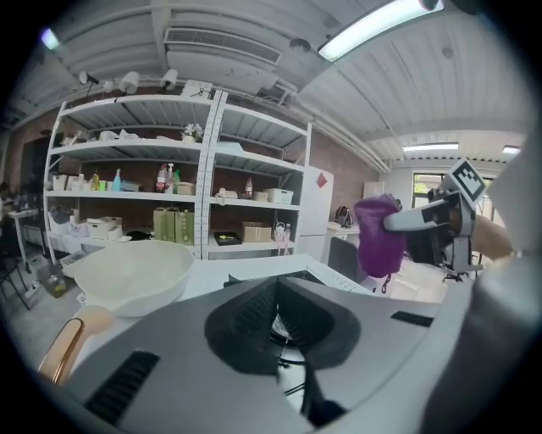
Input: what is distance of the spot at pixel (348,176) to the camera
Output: Close to 268.9 cm.
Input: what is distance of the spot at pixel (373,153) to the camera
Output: Close to 242.2 cm.
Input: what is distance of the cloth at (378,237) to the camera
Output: Close to 16.6 cm.
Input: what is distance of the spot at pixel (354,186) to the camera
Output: Close to 283.5 cm.
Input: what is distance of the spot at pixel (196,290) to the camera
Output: Close to 29.4 cm.
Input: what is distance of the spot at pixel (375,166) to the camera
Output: Close to 306.4 cm.
